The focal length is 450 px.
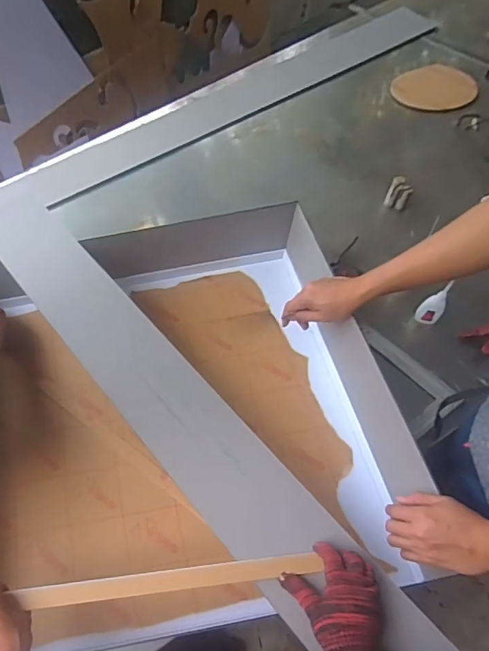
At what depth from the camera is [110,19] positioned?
1786mm

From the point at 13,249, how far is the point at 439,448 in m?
0.94

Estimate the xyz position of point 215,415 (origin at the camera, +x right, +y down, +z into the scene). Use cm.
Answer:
(-5.2, 15.5, 72.3)

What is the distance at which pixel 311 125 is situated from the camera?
1.35 meters

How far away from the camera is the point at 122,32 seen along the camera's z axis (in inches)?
72.49

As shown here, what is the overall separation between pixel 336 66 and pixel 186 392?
1.23 meters

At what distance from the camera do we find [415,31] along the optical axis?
5.540 feet

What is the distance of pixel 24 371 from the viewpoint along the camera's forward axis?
86.7 centimetres

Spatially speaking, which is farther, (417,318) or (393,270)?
(417,318)

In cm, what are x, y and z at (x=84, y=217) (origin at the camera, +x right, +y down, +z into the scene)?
(-41.2, -25.7, 115.1)

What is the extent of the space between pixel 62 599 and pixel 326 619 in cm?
35.4

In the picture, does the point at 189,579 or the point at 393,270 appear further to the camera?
the point at 393,270

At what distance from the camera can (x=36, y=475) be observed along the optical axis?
751 mm

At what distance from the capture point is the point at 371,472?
0.84 meters

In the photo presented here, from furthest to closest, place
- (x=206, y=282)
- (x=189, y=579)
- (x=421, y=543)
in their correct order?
(x=206, y=282), (x=421, y=543), (x=189, y=579)

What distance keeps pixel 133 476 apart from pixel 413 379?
23.72 inches

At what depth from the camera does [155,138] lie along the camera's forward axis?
1349mm

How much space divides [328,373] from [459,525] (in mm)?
403

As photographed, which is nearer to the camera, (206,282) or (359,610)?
(359,610)

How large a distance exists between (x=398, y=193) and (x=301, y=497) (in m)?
0.84

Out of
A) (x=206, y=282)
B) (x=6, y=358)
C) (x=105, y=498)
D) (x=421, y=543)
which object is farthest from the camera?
(x=206, y=282)

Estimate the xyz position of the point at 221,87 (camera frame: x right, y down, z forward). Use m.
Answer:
(-0.097, -0.675, 1.534)

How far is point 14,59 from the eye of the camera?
162.3 cm
